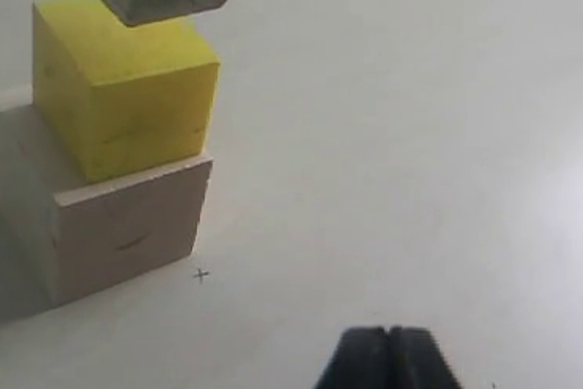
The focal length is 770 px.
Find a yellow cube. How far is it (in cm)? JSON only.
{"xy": [125, 95], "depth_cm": 33.0}
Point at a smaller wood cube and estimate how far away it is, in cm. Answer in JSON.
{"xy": [85, 237], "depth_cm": 37.0}
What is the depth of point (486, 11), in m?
0.737
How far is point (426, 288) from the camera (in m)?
0.479
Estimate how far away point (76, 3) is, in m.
0.346
